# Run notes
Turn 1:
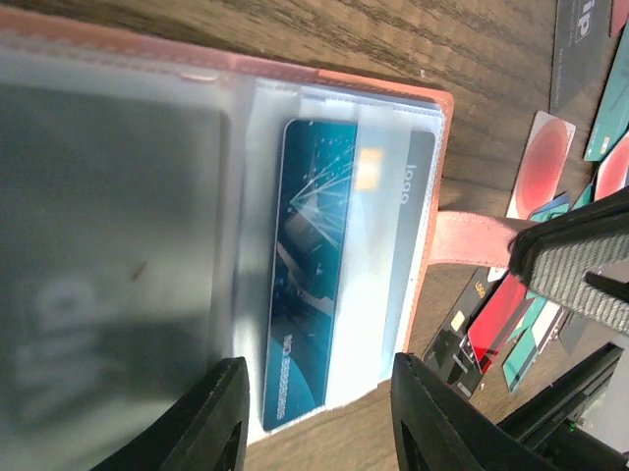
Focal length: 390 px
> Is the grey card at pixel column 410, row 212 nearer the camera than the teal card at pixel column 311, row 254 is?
nope
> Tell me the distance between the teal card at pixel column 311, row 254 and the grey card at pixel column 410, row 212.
1.5 inches
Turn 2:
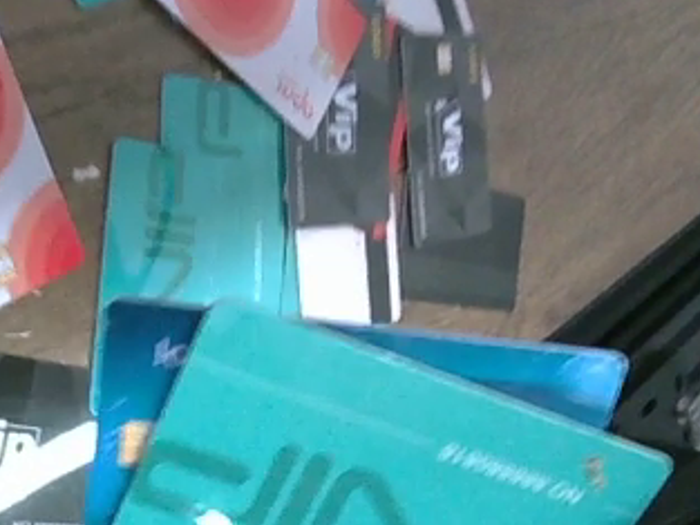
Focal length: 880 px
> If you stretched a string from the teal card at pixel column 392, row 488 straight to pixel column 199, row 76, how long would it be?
6.9 inches
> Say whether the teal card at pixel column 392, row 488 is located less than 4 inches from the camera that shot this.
nope
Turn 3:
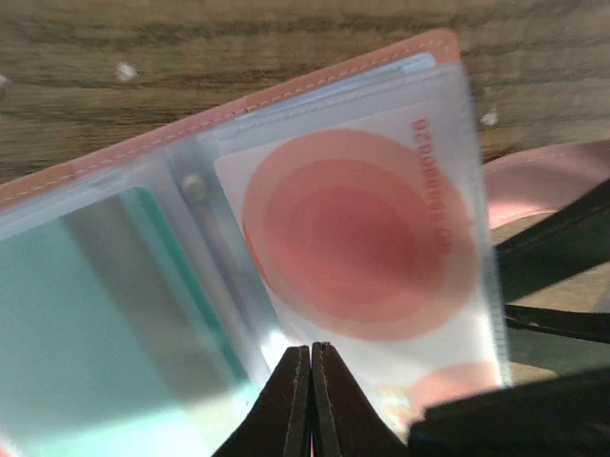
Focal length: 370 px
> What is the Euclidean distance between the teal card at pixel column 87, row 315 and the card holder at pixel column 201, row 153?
1.9 inches
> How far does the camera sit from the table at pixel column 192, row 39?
3.5 inches
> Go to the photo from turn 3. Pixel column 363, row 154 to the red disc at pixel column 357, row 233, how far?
0.8 inches
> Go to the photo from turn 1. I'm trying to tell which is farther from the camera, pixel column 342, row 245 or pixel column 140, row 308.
pixel column 342, row 245
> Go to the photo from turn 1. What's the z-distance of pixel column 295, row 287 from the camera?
3.8 inches
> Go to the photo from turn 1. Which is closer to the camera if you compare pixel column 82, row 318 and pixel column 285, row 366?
pixel column 82, row 318
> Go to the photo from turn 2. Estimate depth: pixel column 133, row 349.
5.7 inches
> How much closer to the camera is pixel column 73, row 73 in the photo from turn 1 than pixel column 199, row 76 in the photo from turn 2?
8.9 inches
